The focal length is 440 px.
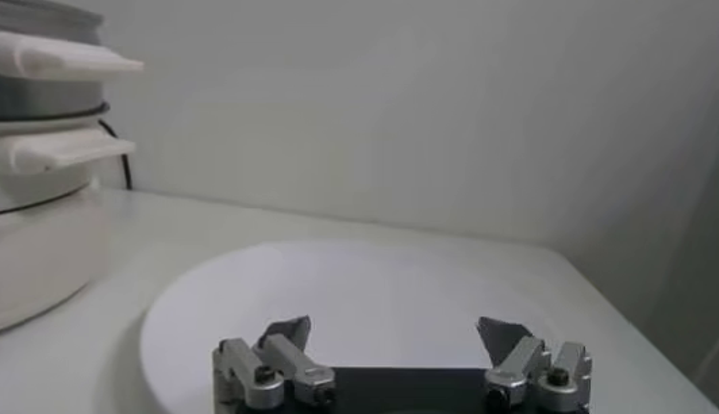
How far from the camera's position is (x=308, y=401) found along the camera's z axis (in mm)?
141

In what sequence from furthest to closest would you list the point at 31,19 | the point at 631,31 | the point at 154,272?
the point at 631,31, the point at 154,272, the point at 31,19

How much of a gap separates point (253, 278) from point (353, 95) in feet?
0.968

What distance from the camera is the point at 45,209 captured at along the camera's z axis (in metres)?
0.321

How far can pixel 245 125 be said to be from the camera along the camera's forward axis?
613 millimetres

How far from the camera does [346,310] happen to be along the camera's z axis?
0.396 meters

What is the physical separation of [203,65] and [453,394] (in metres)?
0.569

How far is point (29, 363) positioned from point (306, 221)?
0.366 m

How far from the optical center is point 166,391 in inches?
9.97

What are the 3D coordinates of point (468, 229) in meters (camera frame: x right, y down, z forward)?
(0.158, 0.032, 0.637)

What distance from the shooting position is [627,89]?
55.9 cm

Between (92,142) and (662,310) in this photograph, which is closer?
(92,142)

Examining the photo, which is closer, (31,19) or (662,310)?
(31,19)

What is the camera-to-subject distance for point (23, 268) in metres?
0.313

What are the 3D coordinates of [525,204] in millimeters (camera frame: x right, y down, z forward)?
(234, -3, 617)

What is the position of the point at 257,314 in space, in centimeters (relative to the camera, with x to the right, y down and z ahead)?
(-8.4, 8.9, 36.5)

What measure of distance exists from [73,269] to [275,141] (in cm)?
31.4

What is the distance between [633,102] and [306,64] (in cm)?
42.8

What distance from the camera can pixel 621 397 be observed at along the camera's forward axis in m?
0.323

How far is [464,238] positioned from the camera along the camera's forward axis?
630mm

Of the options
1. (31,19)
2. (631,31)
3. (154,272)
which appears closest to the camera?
(31,19)

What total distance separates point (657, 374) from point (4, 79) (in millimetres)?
519

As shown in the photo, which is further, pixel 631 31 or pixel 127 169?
pixel 127 169
